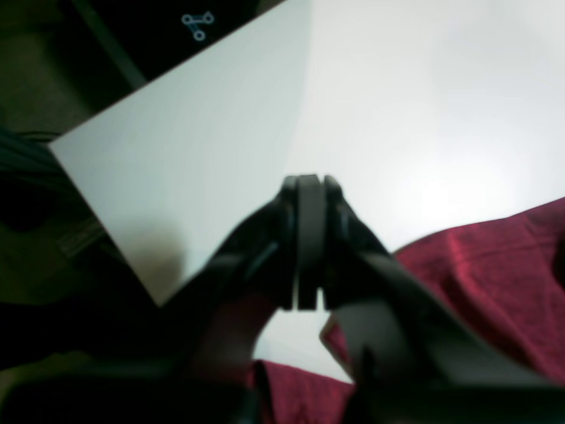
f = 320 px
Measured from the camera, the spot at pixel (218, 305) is 6.4 centimeters away.
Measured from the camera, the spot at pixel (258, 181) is 20.2 centimeters away.
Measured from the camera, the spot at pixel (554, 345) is 18.2 centimeters away.
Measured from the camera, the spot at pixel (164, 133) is 20.7 centimeters away.
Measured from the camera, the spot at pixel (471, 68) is 21.5 centimeters away.
